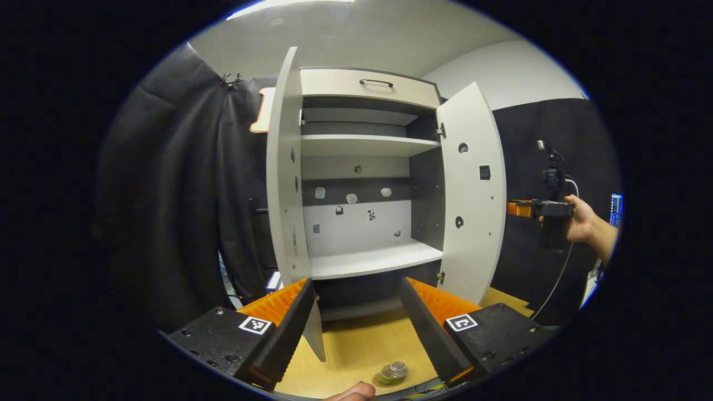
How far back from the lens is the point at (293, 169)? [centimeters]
Around 31 cm
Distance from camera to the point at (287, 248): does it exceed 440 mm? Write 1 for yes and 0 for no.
0
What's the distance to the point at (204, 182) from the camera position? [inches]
Around 21 in
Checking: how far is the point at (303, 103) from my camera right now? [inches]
Around 19 in
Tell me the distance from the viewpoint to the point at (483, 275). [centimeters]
Around 35 cm
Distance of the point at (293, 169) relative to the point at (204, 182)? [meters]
Around 0.54 m
